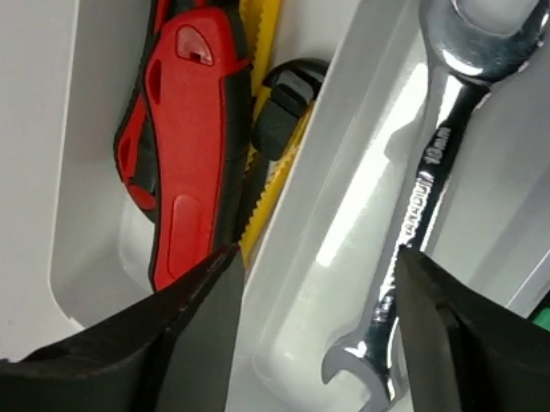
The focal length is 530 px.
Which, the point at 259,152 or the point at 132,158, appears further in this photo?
the point at 132,158

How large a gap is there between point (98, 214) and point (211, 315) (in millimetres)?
164

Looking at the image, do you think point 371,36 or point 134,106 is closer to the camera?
point 371,36

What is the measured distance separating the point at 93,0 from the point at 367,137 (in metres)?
0.109

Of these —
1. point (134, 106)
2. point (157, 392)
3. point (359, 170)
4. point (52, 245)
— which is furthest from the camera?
point (52, 245)

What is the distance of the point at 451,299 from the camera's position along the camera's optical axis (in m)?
0.098

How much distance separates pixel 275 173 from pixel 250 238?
3.4cm

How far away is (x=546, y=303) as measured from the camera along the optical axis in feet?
0.519

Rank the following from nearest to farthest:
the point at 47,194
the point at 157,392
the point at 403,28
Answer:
the point at 157,392, the point at 403,28, the point at 47,194

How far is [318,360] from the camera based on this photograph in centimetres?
23.5

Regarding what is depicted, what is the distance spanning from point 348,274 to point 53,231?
0.439 ft

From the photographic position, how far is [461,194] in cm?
17.1

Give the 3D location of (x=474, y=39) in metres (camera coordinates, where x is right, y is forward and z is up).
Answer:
(0.059, 0.149, 0.050)

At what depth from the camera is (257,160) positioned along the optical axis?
0.208 meters

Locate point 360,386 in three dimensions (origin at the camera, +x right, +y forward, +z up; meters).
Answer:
(0.037, 0.225, -0.077)

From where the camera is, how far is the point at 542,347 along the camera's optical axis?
0.073 metres

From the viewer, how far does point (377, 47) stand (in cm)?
16.8

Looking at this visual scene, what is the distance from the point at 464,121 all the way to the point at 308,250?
85mm

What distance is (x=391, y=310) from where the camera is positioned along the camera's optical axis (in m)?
0.200

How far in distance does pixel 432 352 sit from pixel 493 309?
16 millimetres

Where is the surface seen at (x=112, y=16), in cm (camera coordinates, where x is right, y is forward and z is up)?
(-6.1, 19.9, 7.1)

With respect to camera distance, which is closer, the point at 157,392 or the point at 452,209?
the point at 157,392

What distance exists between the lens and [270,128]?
0.618 ft
